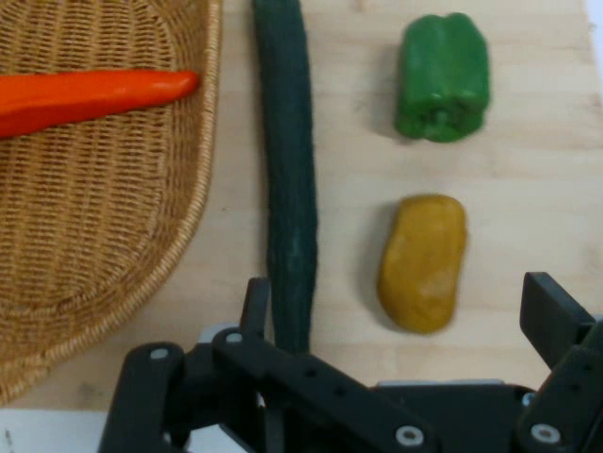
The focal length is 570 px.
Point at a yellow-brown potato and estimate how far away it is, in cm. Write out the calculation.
Location: (424, 254)
Opposite edges: (411, 329), (433, 195)
Apparent size = √((433 - 411)² + (329 - 195)²) = 136 px
Real size ≈ 8.8 cm
Depth = focal length × real size / apparent size = 570 × 8.8 / 136 = 36.9 cm
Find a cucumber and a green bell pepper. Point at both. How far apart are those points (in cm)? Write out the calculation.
Cucumber: at (292, 257), depth ≈ 37.0 cm
Green bell pepper: at (445, 71), depth ≈ 36.3 cm
Difference in the image plane ≈ 15.3 cm
Depth difference = 37.0 - 36.3 = 0.7 cm
Total distance = √(difference in the image plane² + depth difference²) = √(15.3² + 0.7²) = 15.3 cm
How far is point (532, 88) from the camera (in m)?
0.436
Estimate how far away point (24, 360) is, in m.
0.307
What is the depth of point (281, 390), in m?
0.115
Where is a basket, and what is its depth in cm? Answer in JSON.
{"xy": [104, 195], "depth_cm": 40.8}
